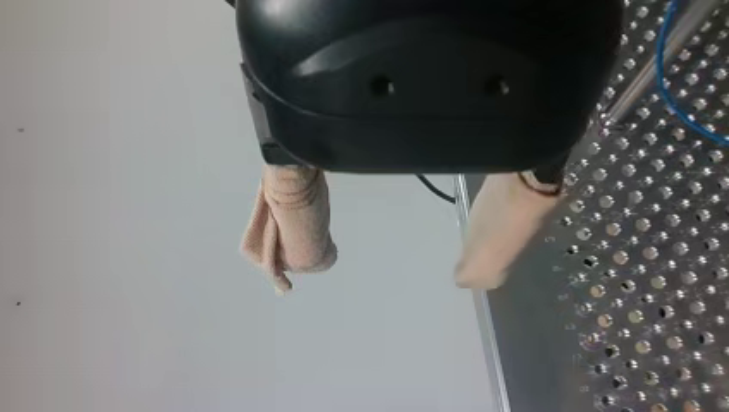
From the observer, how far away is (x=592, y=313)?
353 millimetres

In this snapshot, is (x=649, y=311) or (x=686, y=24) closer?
(x=686, y=24)

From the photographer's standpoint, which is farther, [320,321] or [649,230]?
[320,321]

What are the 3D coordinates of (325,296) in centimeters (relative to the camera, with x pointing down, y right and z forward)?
(5.8, -3.5, 41.2)

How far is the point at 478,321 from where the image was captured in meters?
0.368

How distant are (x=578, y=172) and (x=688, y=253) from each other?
0.090 metres

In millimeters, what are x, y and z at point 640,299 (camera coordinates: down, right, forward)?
(52, 181, 352)

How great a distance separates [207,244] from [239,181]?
0.190 feet

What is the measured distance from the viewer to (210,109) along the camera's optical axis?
1.446 feet

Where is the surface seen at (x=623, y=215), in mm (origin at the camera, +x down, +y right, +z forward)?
(-5, 176, 365)

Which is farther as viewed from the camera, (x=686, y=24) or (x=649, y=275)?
(x=649, y=275)

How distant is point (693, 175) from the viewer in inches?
14.40

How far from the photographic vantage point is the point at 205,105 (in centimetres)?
44.2

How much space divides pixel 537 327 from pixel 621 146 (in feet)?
0.474

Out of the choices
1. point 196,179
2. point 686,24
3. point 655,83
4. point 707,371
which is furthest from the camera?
point 196,179

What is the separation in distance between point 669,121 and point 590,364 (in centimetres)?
18.3

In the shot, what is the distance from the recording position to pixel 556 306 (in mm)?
357

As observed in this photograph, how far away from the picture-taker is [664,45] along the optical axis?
0.287 m

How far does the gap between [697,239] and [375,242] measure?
0.743 ft

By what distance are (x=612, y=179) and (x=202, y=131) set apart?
0.323 meters

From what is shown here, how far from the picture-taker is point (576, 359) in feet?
1.142

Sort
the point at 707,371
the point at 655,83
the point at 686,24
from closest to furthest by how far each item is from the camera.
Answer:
the point at 686,24
the point at 707,371
the point at 655,83

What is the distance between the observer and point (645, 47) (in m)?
0.390
